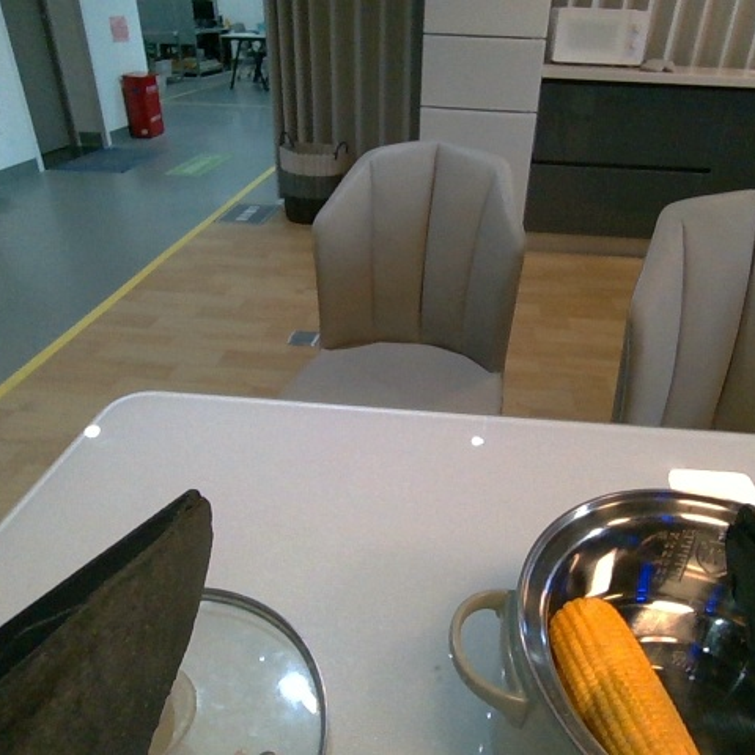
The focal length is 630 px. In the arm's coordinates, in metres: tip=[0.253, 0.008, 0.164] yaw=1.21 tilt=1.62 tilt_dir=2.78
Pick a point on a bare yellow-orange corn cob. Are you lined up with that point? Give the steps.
Bare yellow-orange corn cob: at (615, 688)
Where the gripper would land if lowered straight down: below the image
Gap right in the image ≈ 0.109 m
Gap up in the image ≈ 0.144 m
Image right, in the arm's axes = (cos(yaw), sin(yaw)) = (cos(1.21), sin(1.21)) = (0.353, 0.936)
Image up, in the arm's axes = (-sin(yaw), cos(yaw)) = (-0.936, 0.353)
Move = gap right × image right + gap up × image up = 0.109 × (0.353, 0.936) + 0.144 × (-0.936, 0.353) = (-0.096, 0.153) m
Goal = tip + move = (0.253, 0.008) + (-0.096, 0.153) = (0.157, 0.161) m
Distance to move = √((-0.096)² + 0.153²) = 0.181 m
Lined up (within 0.02 m)? 0.181 ≥ 0.02, so no
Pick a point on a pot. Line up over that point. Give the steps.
Pot: at (639, 549)
Where the gripper would land if lowered straight down: below the image
Gap right in the image ≈ 0.155 m
Gap up in the image ≈ 0.247 m
Image right, in the arm's axes = (cos(yaw), sin(yaw)) = (cos(1.21), sin(1.21)) = (0.353, 0.936)
Image up, in the arm's axes = (-sin(yaw), cos(yaw)) = (-0.936, 0.353)
Move = gap right × image right + gap up × image up = 0.155 × (0.353, 0.936) + 0.247 × (-0.936, 0.353) = (-0.176, 0.232) m
Goal = tip + move = (0.253, 0.008) + (-0.176, 0.232) = (0.077, 0.240) m
Distance to move = √((-0.176)² + 0.232²) = 0.291 m
Already lined up (within 0.02 m)? 0.291 ≥ 0.02, so no
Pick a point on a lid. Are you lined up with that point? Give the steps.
Lid: at (255, 700)
Where the gripper would land if lowered straight down: below the image
Gap right in the image ≈ -0.106 m
Gap up in the image ≈ 0.207 m
Image right, in the arm's axes = (cos(yaw), sin(yaw)) = (cos(1.21), sin(1.21)) = (0.353, 0.936)
Image up, in the arm's axes = (-sin(yaw), cos(yaw)) = (-0.936, 0.353)
Move = gap right × image right + gap up × image up = -0.106 × (0.353, 0.936) + 0.207 × (-0.936, 0.353) = (-0.231, -0.026) m
Goal = tip + move = (0.253, 0.008) + (-0.231, -0.026) = (0.022, -0.018) m
Distance to move = √((-0.231)² + (-0.026)²) = 0.232 m
Lined up (within 0.02 m)? 0.232 ≥ 0.02, so no
